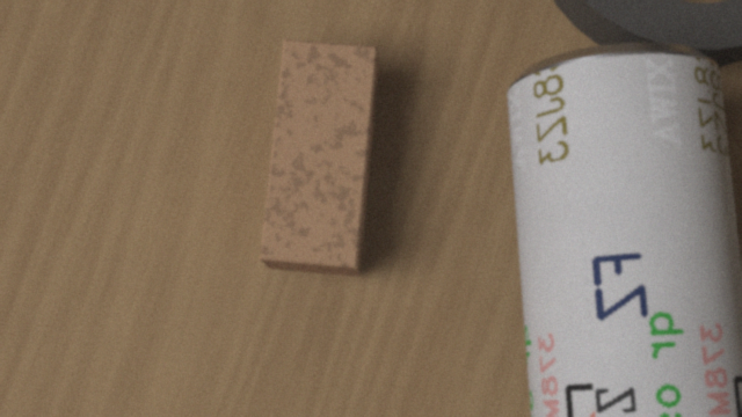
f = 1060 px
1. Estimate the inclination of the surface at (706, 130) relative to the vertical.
51°.
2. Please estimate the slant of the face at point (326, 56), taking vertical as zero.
90°.
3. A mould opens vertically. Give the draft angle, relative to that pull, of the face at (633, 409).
72°.
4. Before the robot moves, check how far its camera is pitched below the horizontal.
81°.
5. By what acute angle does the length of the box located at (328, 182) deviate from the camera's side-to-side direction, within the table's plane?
85°.
